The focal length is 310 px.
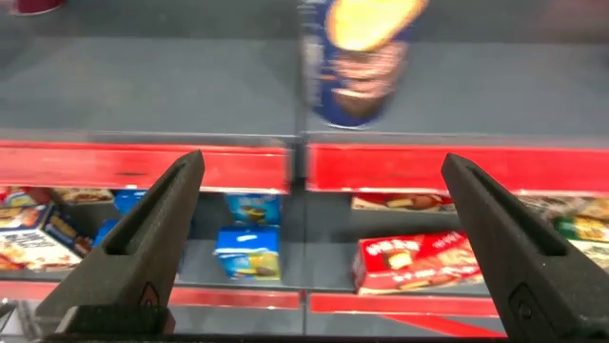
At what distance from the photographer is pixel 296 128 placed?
26.9 cm

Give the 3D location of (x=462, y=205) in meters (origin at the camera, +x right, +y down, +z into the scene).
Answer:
(0.057, 0.012, 0.111)

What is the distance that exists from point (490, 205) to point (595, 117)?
10.66 inches

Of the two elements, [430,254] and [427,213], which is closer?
[430,254]

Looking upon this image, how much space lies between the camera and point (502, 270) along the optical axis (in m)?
0.088

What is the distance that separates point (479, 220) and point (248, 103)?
0.229 meters

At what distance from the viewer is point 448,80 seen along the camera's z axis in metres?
0.304

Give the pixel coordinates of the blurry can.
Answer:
(357, 66)

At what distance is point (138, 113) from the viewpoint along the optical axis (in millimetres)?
278

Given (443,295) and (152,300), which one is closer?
(152,300)

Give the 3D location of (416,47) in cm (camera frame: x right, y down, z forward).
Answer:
(12.3, -13.8, 33.8)

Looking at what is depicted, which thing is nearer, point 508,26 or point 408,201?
point 508,26

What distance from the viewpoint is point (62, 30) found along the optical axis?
0.367 meters

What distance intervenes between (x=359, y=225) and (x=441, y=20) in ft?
1.659

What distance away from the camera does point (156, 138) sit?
26.5cm

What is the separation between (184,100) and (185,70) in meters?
0.046

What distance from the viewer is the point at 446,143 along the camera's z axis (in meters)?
0.262

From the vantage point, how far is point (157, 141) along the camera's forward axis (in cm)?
26.6
